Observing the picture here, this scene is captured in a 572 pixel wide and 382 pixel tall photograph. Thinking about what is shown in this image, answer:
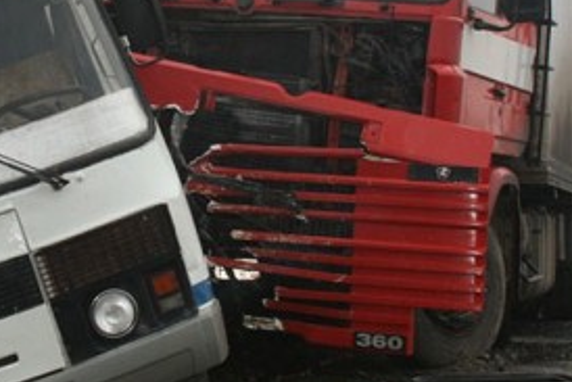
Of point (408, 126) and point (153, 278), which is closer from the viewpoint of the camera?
point (153, 278)

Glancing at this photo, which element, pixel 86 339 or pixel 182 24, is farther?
pixel 182 24

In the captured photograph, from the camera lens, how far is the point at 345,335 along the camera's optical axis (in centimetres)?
812

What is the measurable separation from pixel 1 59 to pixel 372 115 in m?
2.20

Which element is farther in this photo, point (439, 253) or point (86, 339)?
point (439, 253)

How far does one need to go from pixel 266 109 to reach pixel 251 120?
0.10 meters

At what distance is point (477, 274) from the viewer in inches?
317

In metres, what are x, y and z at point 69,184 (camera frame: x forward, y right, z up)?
(6.53, -0.89, 0.02)

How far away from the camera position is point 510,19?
974 cm

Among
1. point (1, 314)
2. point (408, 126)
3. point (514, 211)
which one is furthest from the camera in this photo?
point (514, 211)

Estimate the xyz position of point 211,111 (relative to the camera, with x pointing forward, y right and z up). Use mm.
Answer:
(8244, -384, 412)

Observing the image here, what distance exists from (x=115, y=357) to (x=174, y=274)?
43 centimetres

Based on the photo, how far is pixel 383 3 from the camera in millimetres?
8951

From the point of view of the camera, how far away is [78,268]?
21.5ft

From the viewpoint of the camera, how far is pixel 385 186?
316 inches

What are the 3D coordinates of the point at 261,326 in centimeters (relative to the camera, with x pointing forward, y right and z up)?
(833, -13, -71)

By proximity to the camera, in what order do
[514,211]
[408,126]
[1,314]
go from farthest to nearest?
[514,211] > [408,126] > [1,314]

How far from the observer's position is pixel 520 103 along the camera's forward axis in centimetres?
1127

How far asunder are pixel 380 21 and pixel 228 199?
1.49 m

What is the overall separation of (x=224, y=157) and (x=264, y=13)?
1063 millimetres

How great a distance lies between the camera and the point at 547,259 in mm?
13404

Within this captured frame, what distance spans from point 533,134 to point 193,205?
15.1ft

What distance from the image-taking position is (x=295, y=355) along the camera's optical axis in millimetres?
9308
